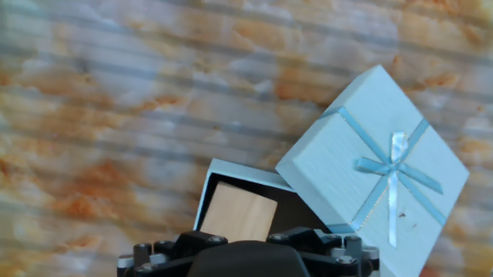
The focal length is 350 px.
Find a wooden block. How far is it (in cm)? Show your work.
Position in the image: (240, 211)
Edges: (209, 206), (269, 227)
Span in the image = √((269 - 209)² + (227 - 206)²) = 64 px
Physical span ≈ 5.8 cm
Depth = focal length · physical span / span in the image = 350 · 5.8 / 64 = 31.7 cm
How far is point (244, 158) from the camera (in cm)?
37.5
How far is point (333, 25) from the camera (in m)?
0.368
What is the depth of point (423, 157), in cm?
33.8
